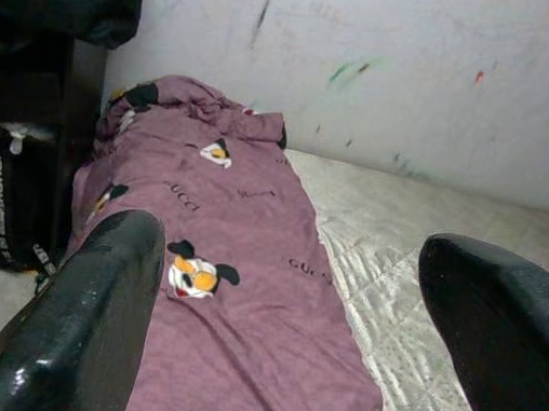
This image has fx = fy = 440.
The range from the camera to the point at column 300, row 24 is 4.1 feet.
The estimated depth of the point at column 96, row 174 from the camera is 3.4 feet.
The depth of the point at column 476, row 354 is 0.3 feet.
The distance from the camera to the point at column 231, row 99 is 4.4 feet.
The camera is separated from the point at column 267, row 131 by 4.1 feet.
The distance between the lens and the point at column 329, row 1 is 4.1 feet.
